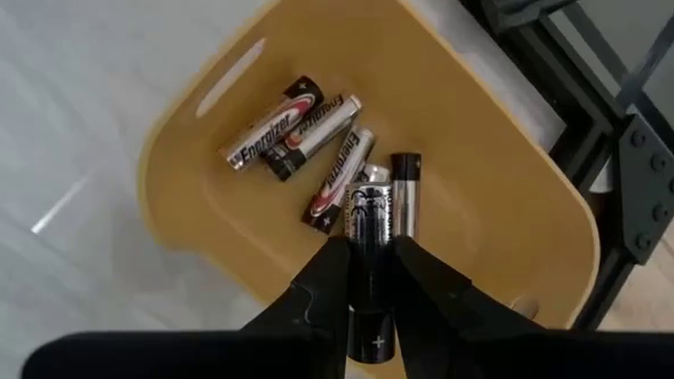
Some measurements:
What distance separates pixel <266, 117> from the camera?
The depth at pixel <266, 117> is 14.8 cm.
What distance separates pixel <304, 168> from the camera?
The depth at pixel <304, 168> is 16.5 cm.
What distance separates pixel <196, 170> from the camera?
The depth at pixel <196, 170> is 14.8 cm.
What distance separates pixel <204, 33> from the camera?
The depth at pixel <204, 33> is 15.6 cm.
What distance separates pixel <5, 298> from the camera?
The depth at pixel <5, 298> is 13.6 cm.
